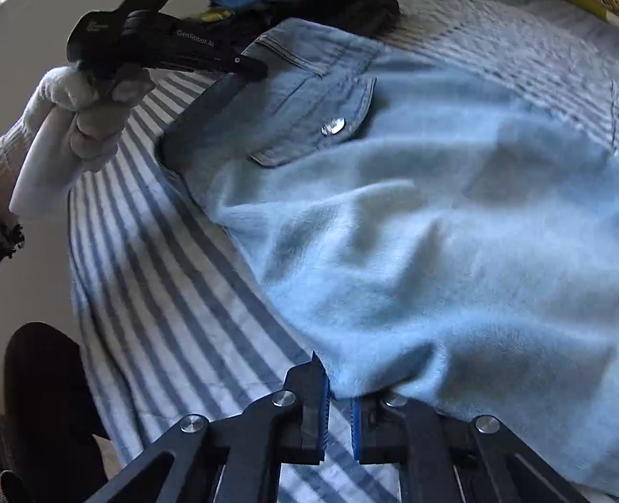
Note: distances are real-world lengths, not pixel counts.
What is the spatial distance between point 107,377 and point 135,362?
1.42 inches

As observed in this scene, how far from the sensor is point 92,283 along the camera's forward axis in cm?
22.7

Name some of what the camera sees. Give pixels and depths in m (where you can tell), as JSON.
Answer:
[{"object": "striped bedspread", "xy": [184, 277], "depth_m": 0.196}, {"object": "dark-clad leg", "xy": [45, 406]}, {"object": "metal button", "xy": [332, 127]}]

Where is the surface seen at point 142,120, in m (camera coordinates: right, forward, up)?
(-0.260, 0.366, 0.199)

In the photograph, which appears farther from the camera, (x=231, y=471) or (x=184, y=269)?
(x=184, y=269)

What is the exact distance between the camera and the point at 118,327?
19.4 centimetres

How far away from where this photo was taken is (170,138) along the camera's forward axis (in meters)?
0.222

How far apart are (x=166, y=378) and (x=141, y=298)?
0.227 feet

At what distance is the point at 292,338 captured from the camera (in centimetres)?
15.4

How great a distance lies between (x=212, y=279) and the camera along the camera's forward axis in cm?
18.8

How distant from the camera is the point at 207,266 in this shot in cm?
19.4

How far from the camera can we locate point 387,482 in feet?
0.344

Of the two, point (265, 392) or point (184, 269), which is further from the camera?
point (184, 269)

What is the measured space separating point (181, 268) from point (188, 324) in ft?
0.146

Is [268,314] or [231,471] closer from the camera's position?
[231,471]

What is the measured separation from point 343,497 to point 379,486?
1.9 cm

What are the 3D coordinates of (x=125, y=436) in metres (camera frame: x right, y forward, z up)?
(-0.133, 0.146, -0.126)

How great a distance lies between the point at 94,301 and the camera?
0.216 metres
